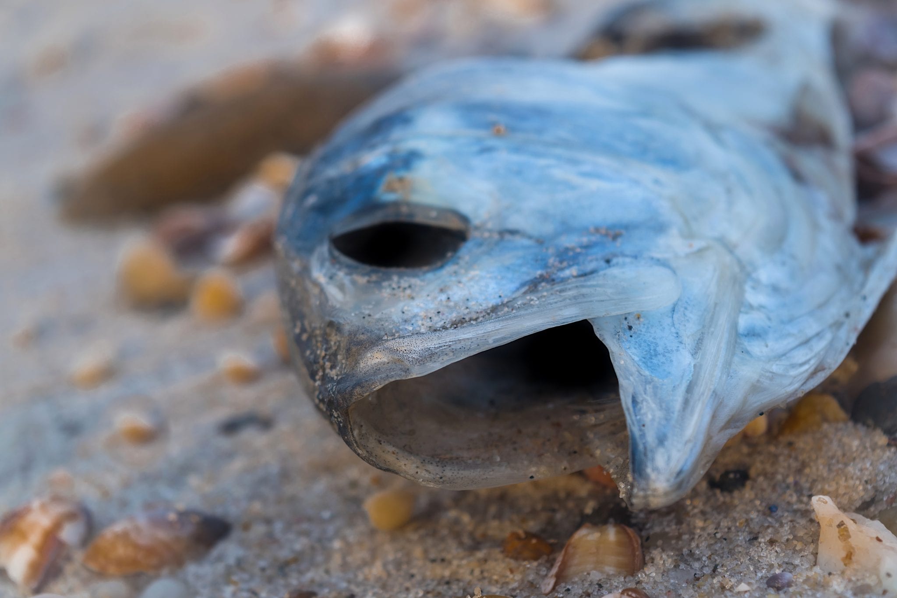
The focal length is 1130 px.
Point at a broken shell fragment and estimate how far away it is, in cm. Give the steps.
Location: (153, 542)
Endpoints: (83, 557), (229, 524)
Apparent size = sqrt((229 - 83)^2 + (557 - 524)^2) = 150 px
Physical size: about 1.1 cm
Distance from the camera = focal length * physical size / apparent size = 1130 * 1.1 / 150 = 8.3 cm
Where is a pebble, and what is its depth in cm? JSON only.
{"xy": [151, 274], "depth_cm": 12.2}
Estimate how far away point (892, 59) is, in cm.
12.5
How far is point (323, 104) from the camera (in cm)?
14.4
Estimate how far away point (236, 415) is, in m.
0.100
